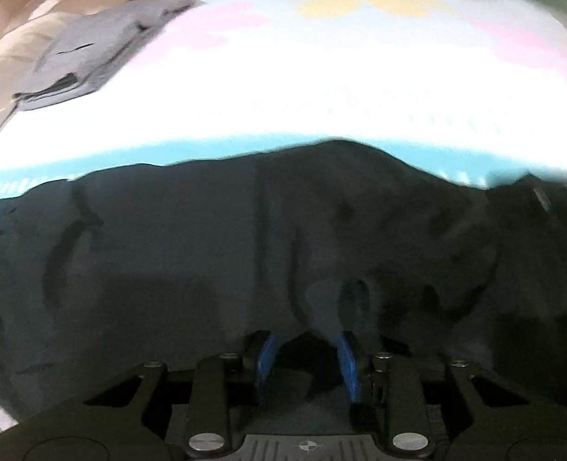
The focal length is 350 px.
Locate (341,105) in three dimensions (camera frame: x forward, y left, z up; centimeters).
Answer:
(28.6, -4.9, 11.0)

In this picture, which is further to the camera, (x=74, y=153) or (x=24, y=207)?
(x=74, y=153)

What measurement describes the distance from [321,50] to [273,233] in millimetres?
269

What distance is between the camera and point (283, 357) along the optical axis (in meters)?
0.146

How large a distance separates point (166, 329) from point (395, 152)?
199mm

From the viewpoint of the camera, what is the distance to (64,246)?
183 millimetres

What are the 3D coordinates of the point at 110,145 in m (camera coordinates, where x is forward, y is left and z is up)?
(0.289, 0.162, 0.082)

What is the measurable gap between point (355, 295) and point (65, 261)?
0.170 m

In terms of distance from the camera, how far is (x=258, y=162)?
20.7 centimetres

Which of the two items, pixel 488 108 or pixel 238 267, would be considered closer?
pixel 238 267

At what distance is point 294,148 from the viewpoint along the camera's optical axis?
0.216m

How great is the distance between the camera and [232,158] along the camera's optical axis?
21.0 cm

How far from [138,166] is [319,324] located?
0.152 m

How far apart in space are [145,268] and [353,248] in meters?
0.112

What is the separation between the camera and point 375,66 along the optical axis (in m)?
0.325

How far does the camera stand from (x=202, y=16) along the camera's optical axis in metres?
0.460

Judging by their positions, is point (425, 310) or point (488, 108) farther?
point (488, 108)

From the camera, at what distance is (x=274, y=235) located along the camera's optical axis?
0.182 meters

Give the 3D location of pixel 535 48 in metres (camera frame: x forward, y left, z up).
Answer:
(0.375, -0.377, 0.298)

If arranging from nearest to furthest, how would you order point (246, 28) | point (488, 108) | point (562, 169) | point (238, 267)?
point (238, 267)
point (562, 169)
point (488, 108)
point (246, 28)

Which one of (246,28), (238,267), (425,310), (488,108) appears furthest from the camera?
(246,28)

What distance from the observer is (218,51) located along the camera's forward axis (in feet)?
1.222

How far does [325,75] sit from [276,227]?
8.13 inches
